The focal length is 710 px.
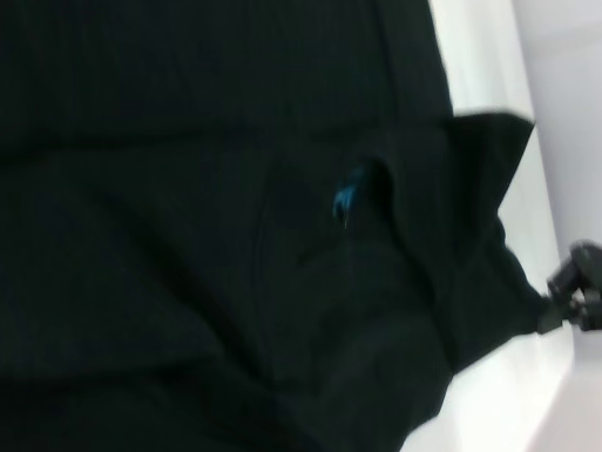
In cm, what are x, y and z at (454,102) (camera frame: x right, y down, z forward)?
(11.7, -9.4, 56.0)

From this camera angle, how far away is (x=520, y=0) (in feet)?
2.702

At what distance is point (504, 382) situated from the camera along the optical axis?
22.02 inches

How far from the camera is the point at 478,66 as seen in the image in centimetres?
63.2

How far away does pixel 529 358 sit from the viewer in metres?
0.644

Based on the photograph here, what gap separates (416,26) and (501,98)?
0.224m

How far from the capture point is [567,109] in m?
0.824

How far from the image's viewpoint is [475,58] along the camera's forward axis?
24.74 inches

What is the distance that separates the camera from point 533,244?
723mm

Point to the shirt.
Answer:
(473, 271)

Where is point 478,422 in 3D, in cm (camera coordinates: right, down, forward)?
(12.0, 13.4, 49.1)

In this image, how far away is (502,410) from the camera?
0.546 m
